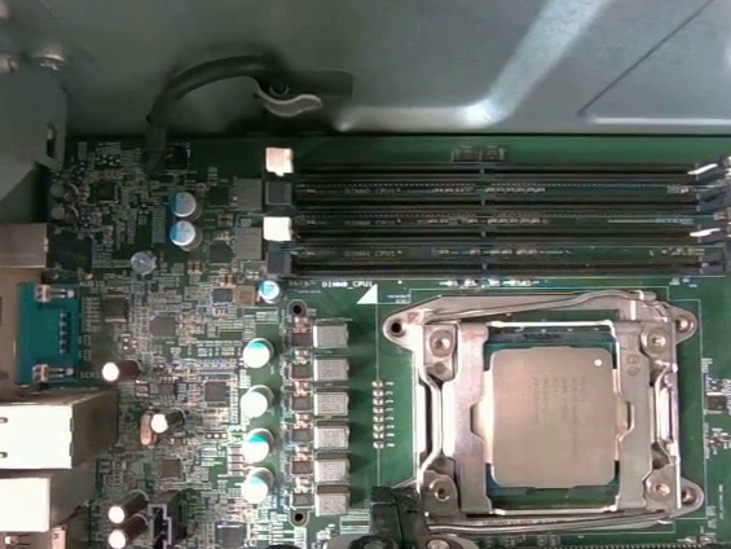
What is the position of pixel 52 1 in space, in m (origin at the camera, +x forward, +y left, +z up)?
(0.100, 0.062, 0.054)

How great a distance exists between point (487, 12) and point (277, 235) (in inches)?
3.03

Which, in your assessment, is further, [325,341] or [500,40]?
[325,341]

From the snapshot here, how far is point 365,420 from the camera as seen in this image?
16.3 centimetres

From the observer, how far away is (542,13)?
0.11m

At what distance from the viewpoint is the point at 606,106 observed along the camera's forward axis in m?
0.16

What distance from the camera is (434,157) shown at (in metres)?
0.17

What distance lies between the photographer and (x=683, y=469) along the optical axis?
0.549 feet

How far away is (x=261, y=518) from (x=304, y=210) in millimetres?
99

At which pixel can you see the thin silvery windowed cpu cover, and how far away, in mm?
(644, 416), 161 mm

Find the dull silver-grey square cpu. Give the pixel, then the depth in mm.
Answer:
(551, 413), 158 mm

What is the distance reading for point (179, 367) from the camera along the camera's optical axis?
16.2cm

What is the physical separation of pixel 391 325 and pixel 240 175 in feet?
0.23

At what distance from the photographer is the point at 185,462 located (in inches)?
6.29

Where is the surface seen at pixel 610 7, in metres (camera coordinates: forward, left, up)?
(0.108, -0.050, 0.055)

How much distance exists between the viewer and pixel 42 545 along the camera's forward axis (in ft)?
0.46

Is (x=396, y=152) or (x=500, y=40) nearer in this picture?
(x=500, y=40)

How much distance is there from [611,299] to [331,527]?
116 millimetres

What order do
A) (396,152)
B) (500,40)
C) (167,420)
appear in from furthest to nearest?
1. (396,152)
2. (167,420)
3. (500,40)
